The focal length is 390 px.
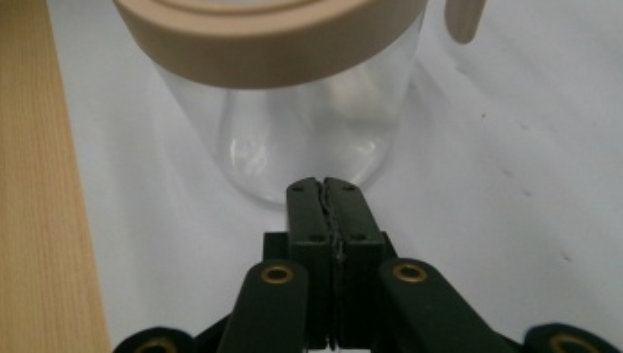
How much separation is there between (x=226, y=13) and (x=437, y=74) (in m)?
0.13

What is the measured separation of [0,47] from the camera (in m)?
0.23

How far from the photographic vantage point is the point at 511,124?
0.17 m

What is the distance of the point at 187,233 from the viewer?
155 mm

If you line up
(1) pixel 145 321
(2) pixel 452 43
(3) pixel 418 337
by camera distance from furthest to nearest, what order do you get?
(2) pixel 452 43, (1) pixel 145 321, (3) pixel 418 337

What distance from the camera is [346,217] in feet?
0.28

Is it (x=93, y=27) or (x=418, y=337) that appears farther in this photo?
(x=93, y=27)

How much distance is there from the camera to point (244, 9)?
7.4 cm

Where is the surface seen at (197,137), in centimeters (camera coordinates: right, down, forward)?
(-5.2, -1.8, 17.4)

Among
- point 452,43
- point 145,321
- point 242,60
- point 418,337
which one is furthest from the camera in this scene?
point 452,43

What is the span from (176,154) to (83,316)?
7.5 cm

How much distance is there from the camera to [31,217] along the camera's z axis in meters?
0.17

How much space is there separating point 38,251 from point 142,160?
0.06 metres

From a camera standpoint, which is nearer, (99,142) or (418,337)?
(418,337)

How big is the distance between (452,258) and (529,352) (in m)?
0.09

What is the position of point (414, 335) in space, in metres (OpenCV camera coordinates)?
(0.014, 0.023, 0.055)

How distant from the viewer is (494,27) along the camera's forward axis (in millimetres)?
189

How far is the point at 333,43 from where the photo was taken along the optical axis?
0.08 meters

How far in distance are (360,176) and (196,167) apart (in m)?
0.07

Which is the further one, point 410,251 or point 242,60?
point 410,251

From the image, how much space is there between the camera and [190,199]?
0.528 ft

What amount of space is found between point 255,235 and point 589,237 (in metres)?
0.12

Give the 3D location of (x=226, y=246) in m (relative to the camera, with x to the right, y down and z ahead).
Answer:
(-0.034, 0.028, 0.151)
